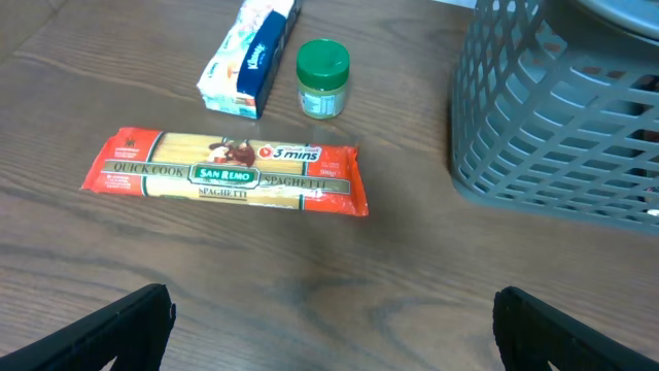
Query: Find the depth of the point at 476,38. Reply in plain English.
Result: From where the picture was taken, the point at 476,38 is about 35.6 cm away.
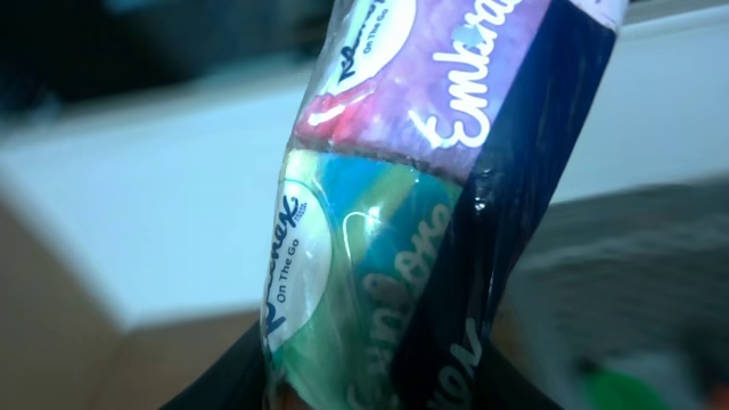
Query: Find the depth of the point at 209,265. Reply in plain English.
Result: From where the picture was taken, the point at 209,265 is about 60.5 cm away.
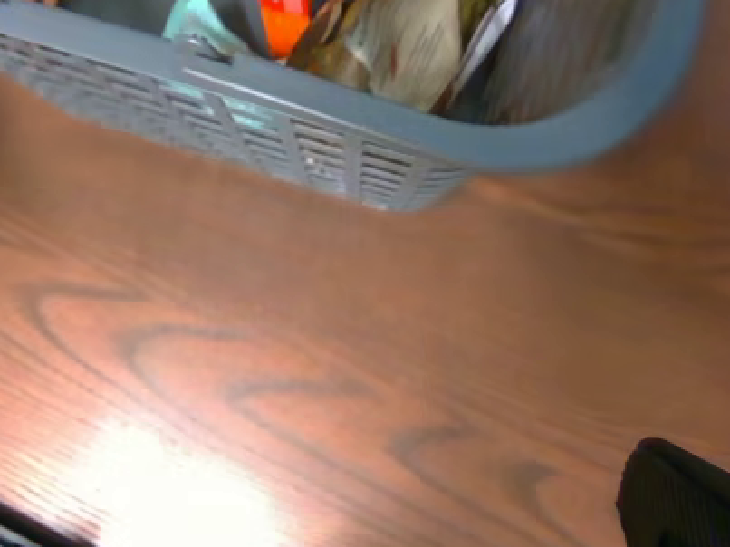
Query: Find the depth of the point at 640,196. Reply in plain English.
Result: From where the picture was taken, the point at 640,196 is about 50.6 cm away.
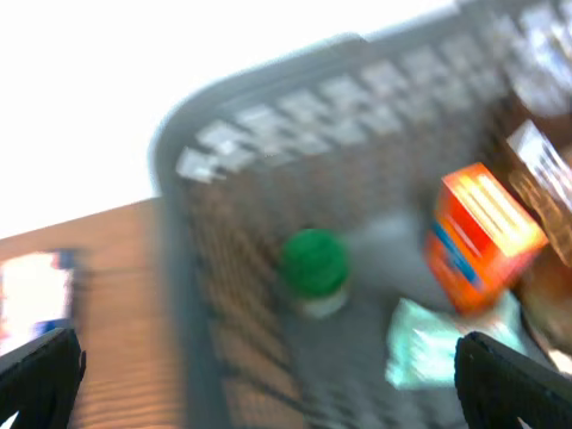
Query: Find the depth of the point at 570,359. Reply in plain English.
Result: From where the picture was taken, the point at 570,359 is about 34.7 cm away.
